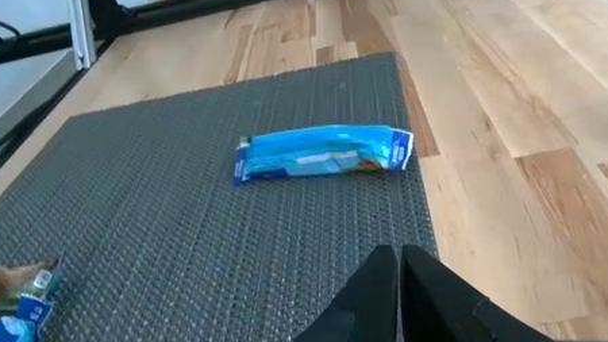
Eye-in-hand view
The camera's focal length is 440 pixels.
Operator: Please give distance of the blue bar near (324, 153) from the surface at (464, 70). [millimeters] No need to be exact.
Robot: 166
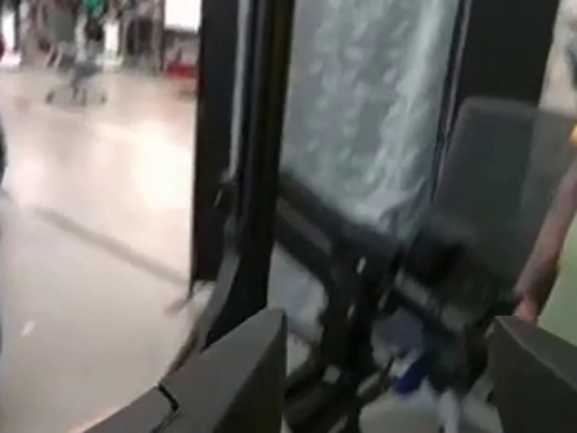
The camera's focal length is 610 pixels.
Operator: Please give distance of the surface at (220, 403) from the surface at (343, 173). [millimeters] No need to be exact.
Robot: 2582
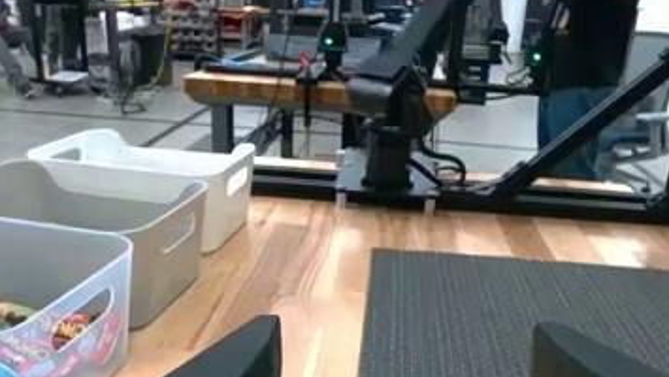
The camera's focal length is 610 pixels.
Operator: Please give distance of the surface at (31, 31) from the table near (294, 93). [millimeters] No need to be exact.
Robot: 3633
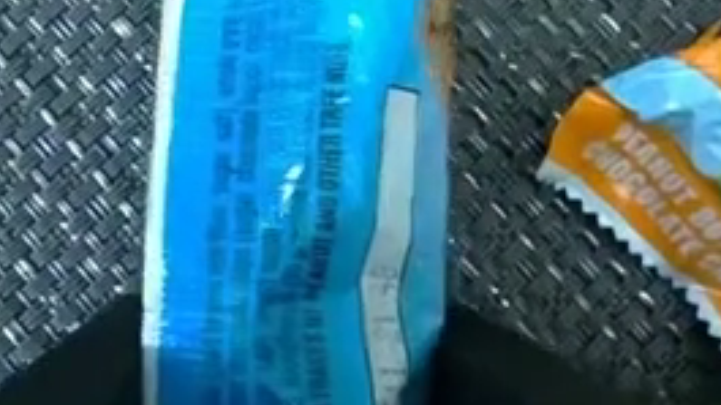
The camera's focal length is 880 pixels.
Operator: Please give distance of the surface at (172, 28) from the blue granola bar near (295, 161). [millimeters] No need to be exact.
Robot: 21
